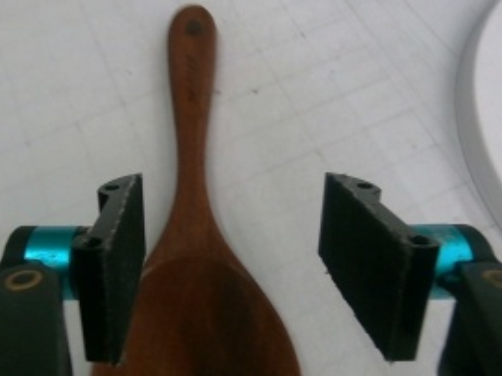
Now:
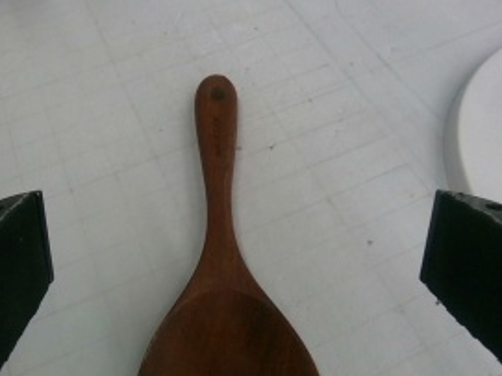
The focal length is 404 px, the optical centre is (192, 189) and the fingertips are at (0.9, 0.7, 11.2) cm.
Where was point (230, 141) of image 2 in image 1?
[206, 84]
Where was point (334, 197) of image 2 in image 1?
[324, 148]
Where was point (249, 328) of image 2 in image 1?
[220, 299]
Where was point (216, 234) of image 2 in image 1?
[186, 194]
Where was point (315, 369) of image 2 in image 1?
[291, 344]
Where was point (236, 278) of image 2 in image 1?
[206, 244]
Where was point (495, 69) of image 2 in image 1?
out of view
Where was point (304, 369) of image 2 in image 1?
[279, 344]
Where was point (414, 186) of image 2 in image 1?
[417, 135]
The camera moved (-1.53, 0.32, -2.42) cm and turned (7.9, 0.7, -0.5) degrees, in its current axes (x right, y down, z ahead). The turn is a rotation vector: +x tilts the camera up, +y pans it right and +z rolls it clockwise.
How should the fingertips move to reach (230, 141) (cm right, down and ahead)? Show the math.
In image 1: (206, 84)
Lens distortion: small
Corrected for the turn = (206, 84) rotated by (-7.9, -0.7, 0.5) degrees = (201, 142)
Parallax in x = 201 - 230 = -29 px
Pixels from centre = 201 - 192 = 9 px
Depth = (focal length * move right - pixels from centre * move ahead) / parallax = (404 * (-1.53) - 9 * (-2.42)) / (-29) = (-618.12 - (-21.78)) / (-29) = -596.34 / (-29) = 20.6 cm
Right of the camera = (x - centre x) * depth / focal length = (230 - 192) * 20.6 / 404 = 1.9 cm
Down from the camera = (y - centre y) * depth / focal length = (141 - 189) * 20.6 / 404 = -2.4 cm
From the fingertips = (right, down, depth) - fingertips = (1.9, -2.4, 20.6) - (0.9, 0.7, 11.2) = (1.0, -3.1, 9.4) cm
Is that point where the fingertips would close? no
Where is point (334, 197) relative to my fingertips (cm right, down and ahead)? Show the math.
In image 1: (324, 148)
Lens distortion: small
Corrected for the turn = (324, 148) rotated by (-7.9, -0.7, 0.5) degrees = (318, 205)
Parallax in x = 318 - 334 = -16 px
Pixels from centre = 318 - 192 = 126 px
Depth = (focal length * move right - pixels from centre * move ahead) / parallax = (404 * (-1.53) - 126 * (-2.42)) / (-16) = (-618.12 - (-304.92)) / (-16) = -313.2 / (-16) = 19.6 cm
Right of the camera = (x - centre x) * depth / focal length = (334 - 192) * 19.6 / 404 = 6.9 cm
Down from the camera = (y - centre y) * depth / focal length = (197 - 189) * 19.6 / 404 = 0.4 cm
From the fingertips = (right, down, depth) - fingertips = (6.9, 0.4, 19.6) - (0.9, 0.7, 11.2) = (6.0, -0.3, 8.4) cm
Is that point where the fingertips would close? no
